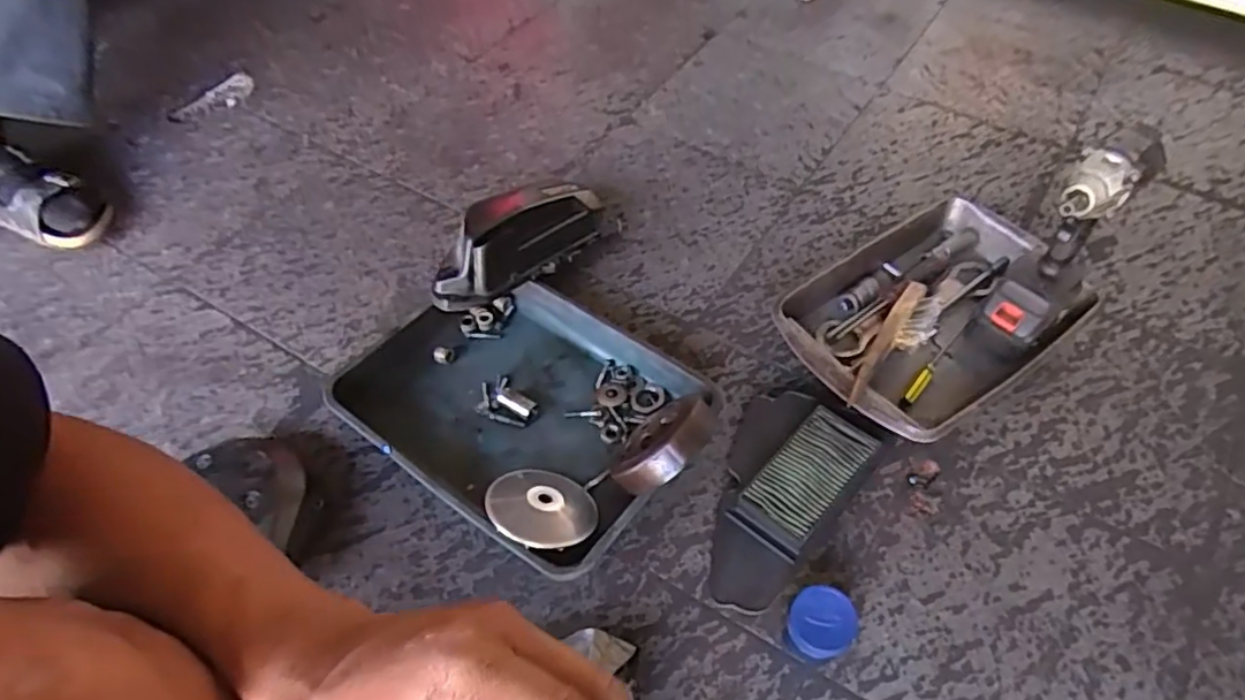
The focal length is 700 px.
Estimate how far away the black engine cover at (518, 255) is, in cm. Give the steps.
Opposite edges: (431, 292), (605, 207)
Real size ≈ 23.1 cm
Size in pixels = √((605 - 431)² + (292 - 207)²) = 194 px
Depth = focal length × real size / size in pixels = 700 × 23.1 / 194 = 83.4 cm
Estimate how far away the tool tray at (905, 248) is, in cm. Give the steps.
Opposite edges: (831, 392), (1035, 236)
Real size ≈ 30.5 cm
Size in pixels = √((1035 - 831)² + (392 - 236)²) = 257 px
Depth = focal length × real size / size in pixels = 700 × 30.5 / 257 = 83.1 cm
